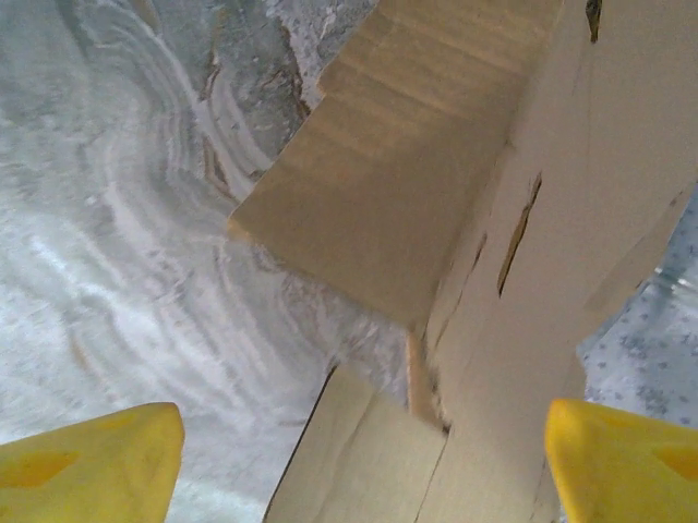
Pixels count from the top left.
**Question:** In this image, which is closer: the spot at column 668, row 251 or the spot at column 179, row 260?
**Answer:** The spot at column 179, row 260

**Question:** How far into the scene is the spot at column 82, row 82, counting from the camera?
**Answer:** 11.2 centimetres

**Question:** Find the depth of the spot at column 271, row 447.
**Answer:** 25.4 centimetres

